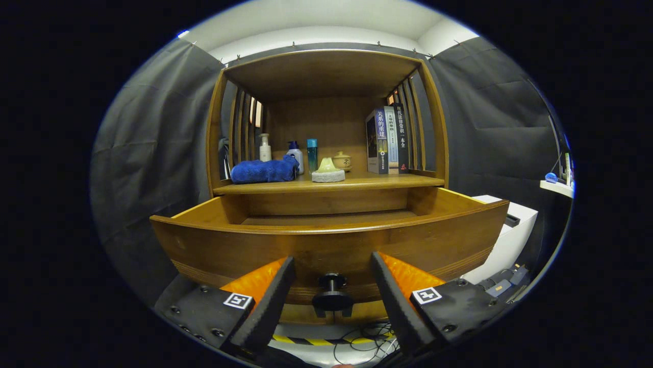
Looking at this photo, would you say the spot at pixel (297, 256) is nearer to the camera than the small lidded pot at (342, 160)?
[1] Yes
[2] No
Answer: [1] Yes
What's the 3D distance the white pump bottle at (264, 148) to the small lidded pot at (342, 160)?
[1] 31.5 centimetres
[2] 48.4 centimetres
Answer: [1] 31.5 centimetres
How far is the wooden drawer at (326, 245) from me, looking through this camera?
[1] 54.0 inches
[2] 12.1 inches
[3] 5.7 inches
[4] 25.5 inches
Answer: [3] 5.7 inches
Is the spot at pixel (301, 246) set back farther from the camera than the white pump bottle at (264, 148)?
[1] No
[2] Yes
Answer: [1] No
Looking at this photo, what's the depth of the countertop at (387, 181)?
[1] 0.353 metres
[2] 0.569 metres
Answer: [1] 0.353 metres
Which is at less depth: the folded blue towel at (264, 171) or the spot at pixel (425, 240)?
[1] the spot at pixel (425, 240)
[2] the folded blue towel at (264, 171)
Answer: [1] the spot at pixel (425, 240)
